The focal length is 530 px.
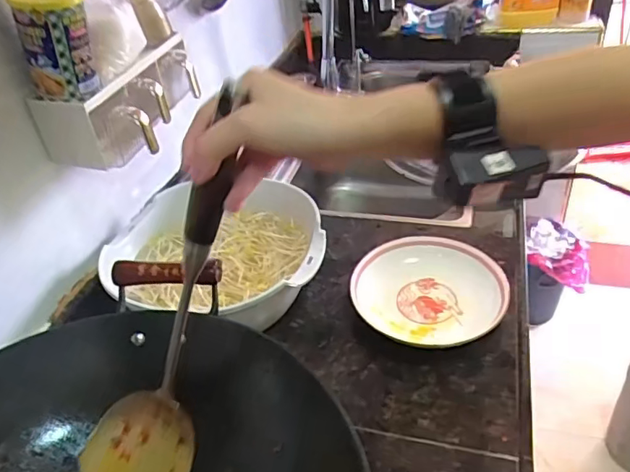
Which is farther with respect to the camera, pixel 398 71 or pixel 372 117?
pixel 398 71

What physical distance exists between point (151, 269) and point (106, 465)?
183mm

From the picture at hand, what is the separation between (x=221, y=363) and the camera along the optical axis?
0.500 meters

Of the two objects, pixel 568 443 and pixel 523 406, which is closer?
pixel 523 406

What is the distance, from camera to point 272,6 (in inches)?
57.52

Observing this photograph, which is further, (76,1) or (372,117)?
(76,1)

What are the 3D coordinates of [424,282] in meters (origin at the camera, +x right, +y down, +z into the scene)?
(0.155, 0.066, 0.755)

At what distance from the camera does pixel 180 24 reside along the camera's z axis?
3.377 ft

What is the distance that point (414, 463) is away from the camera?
562 millimetres

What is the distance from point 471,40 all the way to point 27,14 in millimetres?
1270

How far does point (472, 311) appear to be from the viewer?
2.311 feet

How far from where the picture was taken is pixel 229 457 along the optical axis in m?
0.481

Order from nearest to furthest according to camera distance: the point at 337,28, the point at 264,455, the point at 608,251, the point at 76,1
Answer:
1. the point at 264,455
2. the point at 76,1
3. the point at 337,28
4. the point at 608,251

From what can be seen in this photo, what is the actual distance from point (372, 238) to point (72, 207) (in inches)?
17.46

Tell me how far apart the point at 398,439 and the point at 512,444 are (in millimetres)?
119

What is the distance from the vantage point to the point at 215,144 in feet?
1.101

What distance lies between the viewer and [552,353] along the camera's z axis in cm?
166.5

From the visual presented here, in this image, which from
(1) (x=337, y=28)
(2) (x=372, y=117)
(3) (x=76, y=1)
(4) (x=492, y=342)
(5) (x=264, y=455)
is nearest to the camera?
(2) (x=372, y=117)

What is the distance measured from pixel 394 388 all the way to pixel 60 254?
18.36 inches

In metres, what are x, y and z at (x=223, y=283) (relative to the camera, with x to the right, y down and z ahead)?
(-0.125, 0.065, 0.731)

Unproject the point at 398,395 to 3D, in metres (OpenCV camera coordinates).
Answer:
(0.097, 0.186, 0.629)

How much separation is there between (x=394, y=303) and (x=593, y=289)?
126.8cm

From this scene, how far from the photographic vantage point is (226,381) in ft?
1.631
